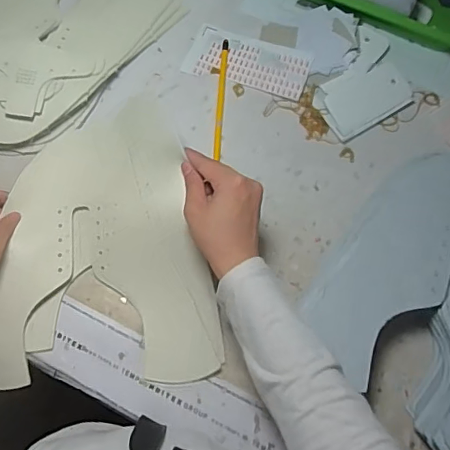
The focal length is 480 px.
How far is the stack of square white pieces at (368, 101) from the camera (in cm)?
56.7
